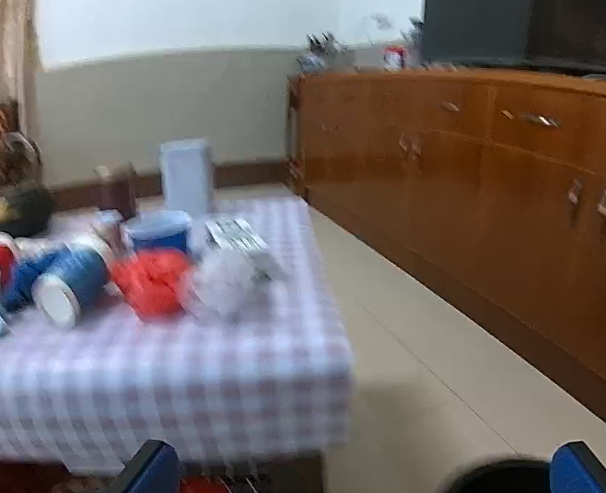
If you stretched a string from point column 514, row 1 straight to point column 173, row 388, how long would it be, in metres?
1.584 metres.

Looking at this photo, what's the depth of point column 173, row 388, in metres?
0.337 metres.

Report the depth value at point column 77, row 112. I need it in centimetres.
253.8 centimetres.

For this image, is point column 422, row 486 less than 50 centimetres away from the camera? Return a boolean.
False

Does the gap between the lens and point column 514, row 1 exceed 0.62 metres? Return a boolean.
True

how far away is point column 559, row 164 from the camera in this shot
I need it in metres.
0.916 metres.

